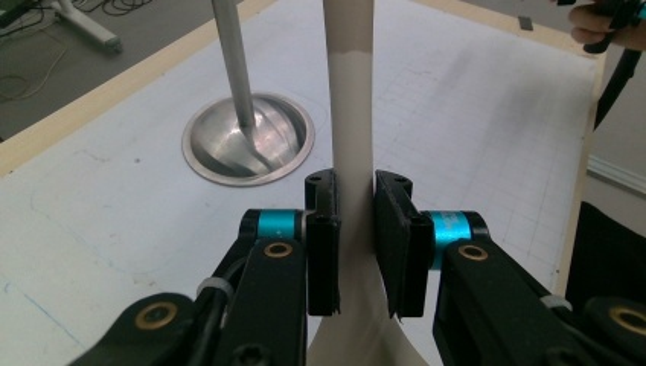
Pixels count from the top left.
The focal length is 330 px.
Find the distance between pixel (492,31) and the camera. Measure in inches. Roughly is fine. About 21 in.
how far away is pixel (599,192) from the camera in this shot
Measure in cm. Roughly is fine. About 114 cm.
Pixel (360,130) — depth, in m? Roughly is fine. About 0.10 m.
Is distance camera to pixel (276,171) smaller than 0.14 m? No.
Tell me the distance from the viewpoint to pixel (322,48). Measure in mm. About 490 mm.
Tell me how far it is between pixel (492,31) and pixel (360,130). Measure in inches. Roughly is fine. About 23 in.
